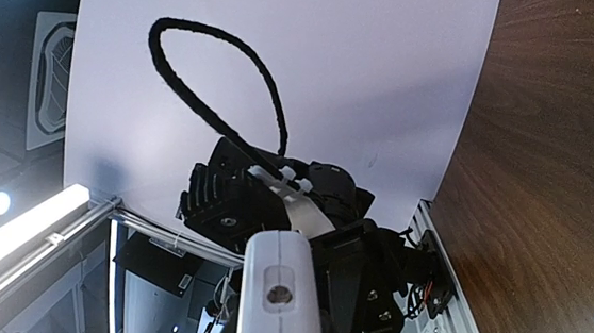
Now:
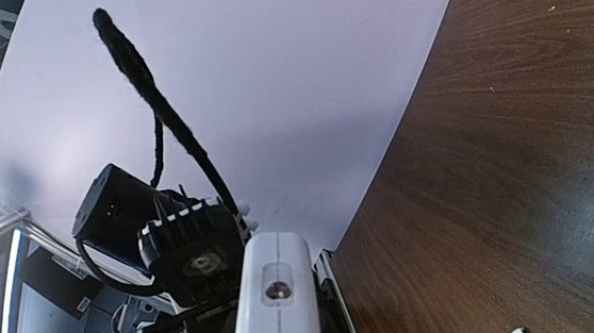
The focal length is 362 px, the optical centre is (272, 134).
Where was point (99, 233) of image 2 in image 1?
moved
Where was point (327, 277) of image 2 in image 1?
[427, 228]
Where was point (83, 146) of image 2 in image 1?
[166, 126]
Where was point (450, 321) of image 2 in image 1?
[559, 270]
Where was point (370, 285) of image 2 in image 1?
[473, 234]
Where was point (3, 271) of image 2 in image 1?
[106, 258]
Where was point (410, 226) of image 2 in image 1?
[509, 167]
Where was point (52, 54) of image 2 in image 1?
[119, 43]
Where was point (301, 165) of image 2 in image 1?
[390, 114]
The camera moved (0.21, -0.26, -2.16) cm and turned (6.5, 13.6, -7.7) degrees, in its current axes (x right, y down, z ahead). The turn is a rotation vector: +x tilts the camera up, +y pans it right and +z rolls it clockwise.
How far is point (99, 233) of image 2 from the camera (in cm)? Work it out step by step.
Match in image 1: it moved, so can't triangulate
Depth by eye ≈ 19.4 cm
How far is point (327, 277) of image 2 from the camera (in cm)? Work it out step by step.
Match in image 1: (427, 228)
Lens distortion: too large to triangulate
Depth by eye ≈ 69.9 cm
